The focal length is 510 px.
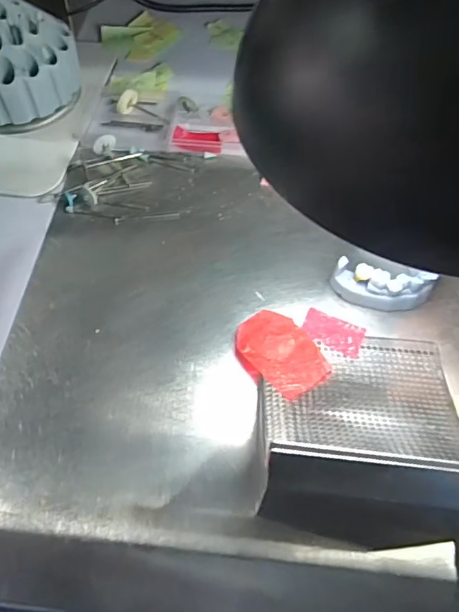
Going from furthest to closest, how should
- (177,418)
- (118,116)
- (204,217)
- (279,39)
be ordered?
(118,116)
(204,217)
(177,418)
(279,39)

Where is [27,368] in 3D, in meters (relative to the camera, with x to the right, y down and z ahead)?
(-0.115, 0.035, 0.291)

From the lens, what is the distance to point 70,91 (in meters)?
0.39

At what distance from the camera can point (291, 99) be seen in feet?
0.53

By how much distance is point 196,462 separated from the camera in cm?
27.0

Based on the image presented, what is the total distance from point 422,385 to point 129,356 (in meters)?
0.16

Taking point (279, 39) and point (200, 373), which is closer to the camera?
point (279, 39)

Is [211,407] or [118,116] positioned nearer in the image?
[211,407]

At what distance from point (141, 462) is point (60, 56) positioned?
0.30m

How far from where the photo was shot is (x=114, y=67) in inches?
17.33

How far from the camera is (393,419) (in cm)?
26.7

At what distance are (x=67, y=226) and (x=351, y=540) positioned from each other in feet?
0.82

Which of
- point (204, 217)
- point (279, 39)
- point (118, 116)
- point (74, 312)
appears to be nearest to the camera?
point (279, 39)

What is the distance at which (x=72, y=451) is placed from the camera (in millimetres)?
271

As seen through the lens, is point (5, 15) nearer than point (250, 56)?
No

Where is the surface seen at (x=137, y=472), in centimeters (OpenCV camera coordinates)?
(-4.7, 8.3, 26.8)

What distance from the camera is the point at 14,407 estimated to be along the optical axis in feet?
0.92

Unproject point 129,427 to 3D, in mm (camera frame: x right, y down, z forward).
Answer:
(-53, 64, 277)

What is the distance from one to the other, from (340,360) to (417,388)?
0.04m

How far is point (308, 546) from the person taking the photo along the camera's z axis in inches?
10.09

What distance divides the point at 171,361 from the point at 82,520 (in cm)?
9.0

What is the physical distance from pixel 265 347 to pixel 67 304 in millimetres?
124

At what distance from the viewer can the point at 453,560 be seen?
252 millimetres
